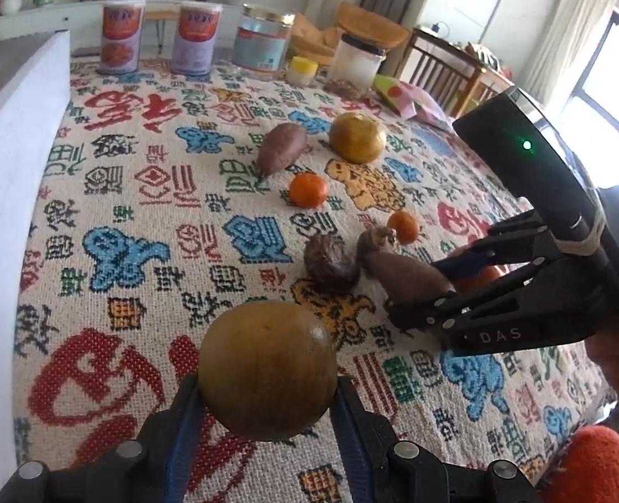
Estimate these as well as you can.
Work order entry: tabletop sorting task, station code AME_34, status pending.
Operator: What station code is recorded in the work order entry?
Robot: AME_34
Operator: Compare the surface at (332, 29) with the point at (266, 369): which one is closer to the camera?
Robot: point at (266, 369)
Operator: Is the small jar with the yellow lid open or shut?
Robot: The small jar with the yellow lid is shut.
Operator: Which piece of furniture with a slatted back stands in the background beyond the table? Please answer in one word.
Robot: Chair
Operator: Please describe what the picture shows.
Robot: Two black grippers are handling round and elongated produce-like items on a table covered with a colourful patterned cloth, with cans and jars standing at the far end.
